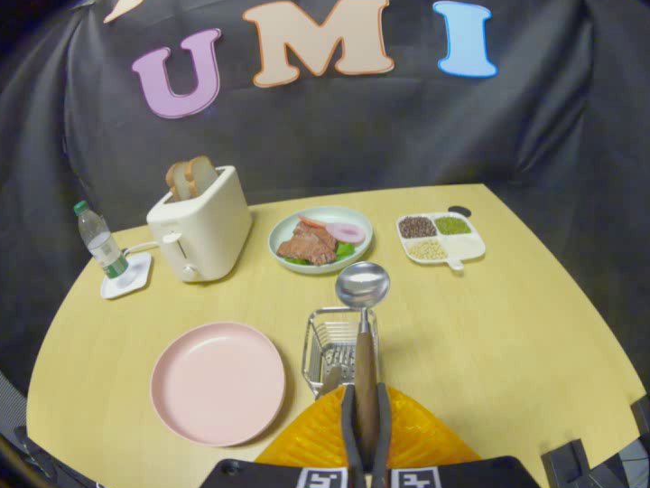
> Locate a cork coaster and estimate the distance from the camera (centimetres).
I can't answer that: there isn't a cork coaster in the photo.
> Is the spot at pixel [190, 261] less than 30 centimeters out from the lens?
no
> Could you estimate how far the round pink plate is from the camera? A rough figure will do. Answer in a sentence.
The range from the camera to the round pink plate is 36 centimeters.
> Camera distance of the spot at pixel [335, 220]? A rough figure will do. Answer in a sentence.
From the lens, the spot at pixel [335, 220] is about 66 centimeters away.
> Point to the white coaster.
[134, 279]
